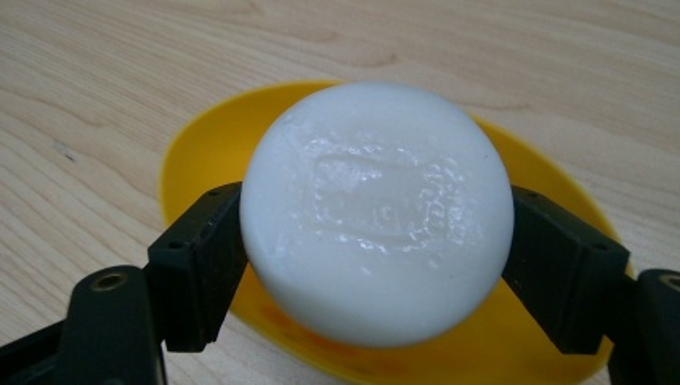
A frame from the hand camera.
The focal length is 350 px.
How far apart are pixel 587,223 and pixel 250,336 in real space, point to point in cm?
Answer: 12.1 centimeters
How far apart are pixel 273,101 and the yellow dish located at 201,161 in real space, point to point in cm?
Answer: 3.0 centimeters
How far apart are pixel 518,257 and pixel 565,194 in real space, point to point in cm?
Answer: 1.8 centimeters
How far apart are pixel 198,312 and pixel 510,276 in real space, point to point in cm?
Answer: 7.4 centimeters
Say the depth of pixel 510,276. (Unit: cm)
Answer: 8.8 centimeters
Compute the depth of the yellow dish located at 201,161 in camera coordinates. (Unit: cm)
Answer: 10.9 centimeters
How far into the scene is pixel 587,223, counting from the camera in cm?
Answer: 7.3 centimeters
